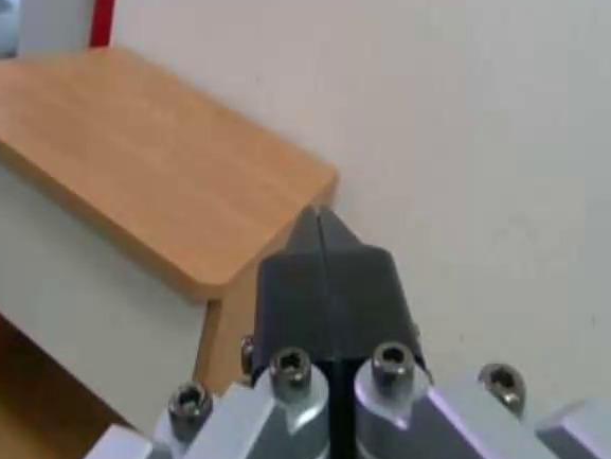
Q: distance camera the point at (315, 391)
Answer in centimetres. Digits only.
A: 9.6
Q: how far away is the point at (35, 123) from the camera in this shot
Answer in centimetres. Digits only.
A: 54.5
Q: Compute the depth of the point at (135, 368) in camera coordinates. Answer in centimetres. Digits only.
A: 53.5
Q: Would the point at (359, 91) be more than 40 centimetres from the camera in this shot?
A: Yes
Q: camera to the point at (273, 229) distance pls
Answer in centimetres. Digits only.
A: 56.7
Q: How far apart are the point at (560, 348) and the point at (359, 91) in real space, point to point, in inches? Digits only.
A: 15.1
